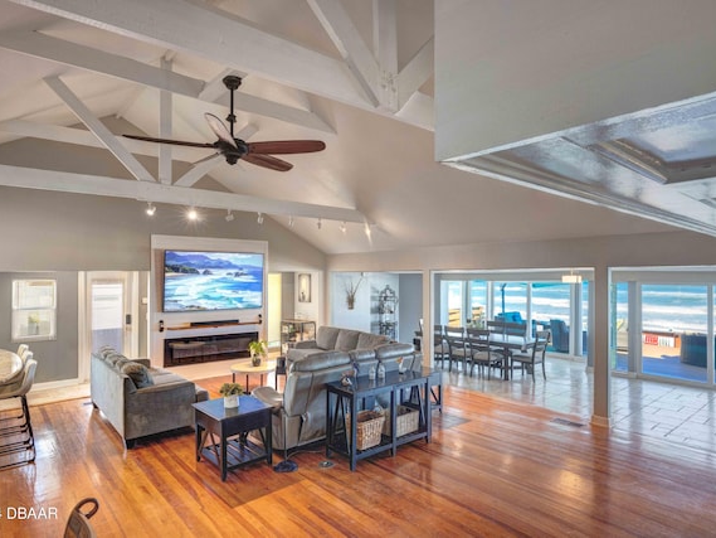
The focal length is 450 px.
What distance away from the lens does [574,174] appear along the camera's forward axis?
643 millimetres

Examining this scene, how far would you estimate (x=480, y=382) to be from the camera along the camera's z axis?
8.01 meters

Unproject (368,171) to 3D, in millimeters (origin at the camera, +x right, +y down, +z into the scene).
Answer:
(136, -1315, 6097)

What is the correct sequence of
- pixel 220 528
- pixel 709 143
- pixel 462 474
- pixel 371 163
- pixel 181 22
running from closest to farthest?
pixel 709 143 → pixel 181 22 → pixel 220 528 → pixel 462 474 → pixel 371 163

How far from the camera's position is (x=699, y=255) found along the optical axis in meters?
4.96

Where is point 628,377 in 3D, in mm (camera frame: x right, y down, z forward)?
(5218, 2087, 8665)

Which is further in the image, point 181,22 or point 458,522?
point 458,522

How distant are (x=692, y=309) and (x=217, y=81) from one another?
872 centimetres

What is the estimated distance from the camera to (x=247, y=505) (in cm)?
377

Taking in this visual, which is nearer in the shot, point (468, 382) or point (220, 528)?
point (220, 528)

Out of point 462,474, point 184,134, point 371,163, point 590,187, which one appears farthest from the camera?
point 184,134

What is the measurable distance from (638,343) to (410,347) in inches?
212

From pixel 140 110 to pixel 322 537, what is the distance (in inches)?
250

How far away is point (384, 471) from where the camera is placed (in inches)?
174

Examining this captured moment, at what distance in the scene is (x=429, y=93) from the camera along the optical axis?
3.95 meters

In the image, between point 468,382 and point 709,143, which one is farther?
point 468,382

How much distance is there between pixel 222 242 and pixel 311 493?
18.4 feet

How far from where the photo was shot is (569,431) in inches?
217

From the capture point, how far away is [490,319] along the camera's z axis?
11.7 m

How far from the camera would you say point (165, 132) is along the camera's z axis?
5.08 m

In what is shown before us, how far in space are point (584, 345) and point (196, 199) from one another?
8.90 metres

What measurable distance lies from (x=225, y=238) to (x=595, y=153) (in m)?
8.55

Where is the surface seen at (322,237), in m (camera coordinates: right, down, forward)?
(-0.74, -0.66, 9.43)
